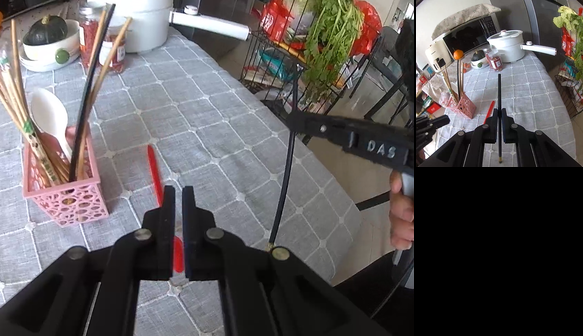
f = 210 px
**Determine the distance from the white pot near (131, 12) to the pink basket near (66, 201). I need it in meters. Format: JSON**
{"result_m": 0.394}

**Depth of the white pot near (131, 12) from the viewer (meters)? Format: JSON**
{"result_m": 0.335}

**Straight-line distance, the squash near (49, 38) to the grey checked tablecloth near (221, 114) (meters)? Format: JSON**
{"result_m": 0.409}

**Is the gap between the camera and the squash near (49, 38) smaller than 0.15m? Format: JSON**
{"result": false}

**camera to the red spoon near (154, 172) longer than camera to the pink basket near (66, 201)? Format: JSON**
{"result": true}

**So how far away from us is the grey checked tablecloth near (221, 114) in this picture (meters)? Format: JSON**
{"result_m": 0.401}

**If you measured straight from the red spoon near (154, 172) to the spot at pixel (353, 186) with a ruler, what would you get (meters)? Format: JSON**
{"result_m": 1.084}

**What's the front-to-back distance from the spot at pixel (263, 53) to the spot at pixel (353, 186), relative to the camera (meters)? Format: JSON**
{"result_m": 0.442}

